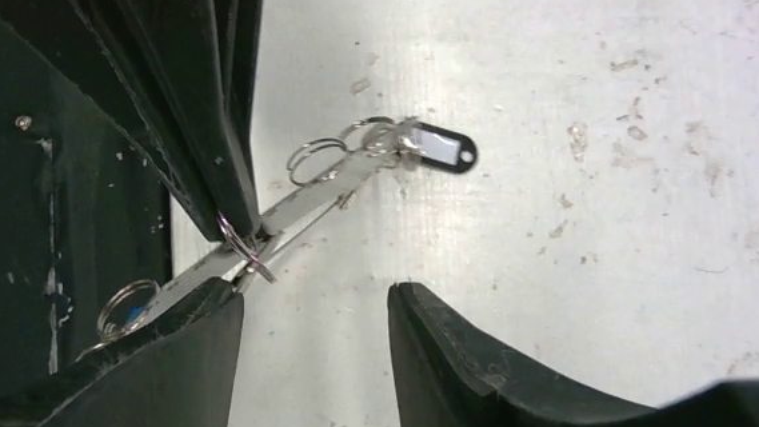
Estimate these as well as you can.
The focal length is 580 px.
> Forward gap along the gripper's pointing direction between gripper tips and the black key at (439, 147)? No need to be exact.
15 cm.
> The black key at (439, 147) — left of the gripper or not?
No.
